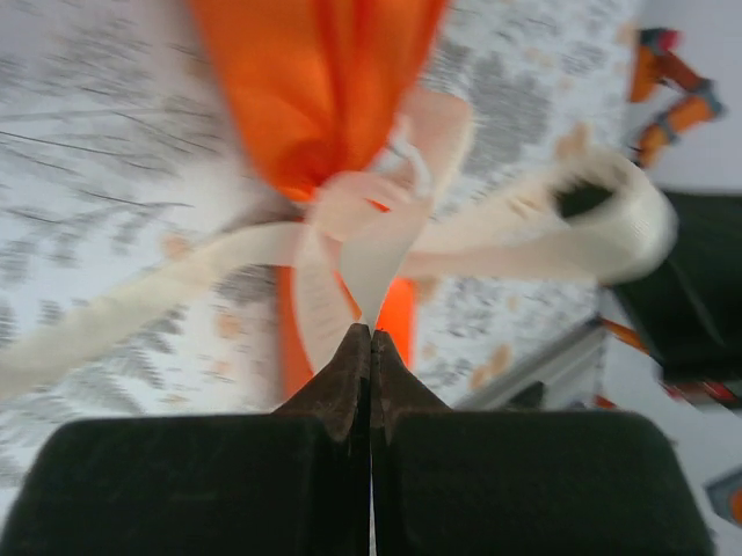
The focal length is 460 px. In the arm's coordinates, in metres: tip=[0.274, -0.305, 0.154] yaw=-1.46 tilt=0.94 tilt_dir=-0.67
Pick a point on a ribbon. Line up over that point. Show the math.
Ribbon: pixel (514, 236)
Where the gripper would land: (193, 265)
Offset right in the picture ≈ 0.071 m
Offset up in the picture ≈ 0.025 m
Picture right, in the arm's axes = (cos(yaw), sin(yaw)) = (cos(-1.46), sin(-1.46)) = (0.111, -0.994)
Picture up, in the arm's axes = (-sin(yaw), cos(yaw)) = (0.994, 0.111)
Move = offset right · picture right + offset up · picture up = 0.071 · (0.111, -0.994) + 0.025 · (0.994, 0.111) = (0.033, -0.068) m
Target = tip + move = (0.274, -0.305) + (0.033, -0.068) = (0.307, -0.373) m
Length of the move = √(0.033² + (-0.068)²) = 0.076 m
Lined up before the move (within 0.02 m)? 0.076 ≥ 0.02, so no
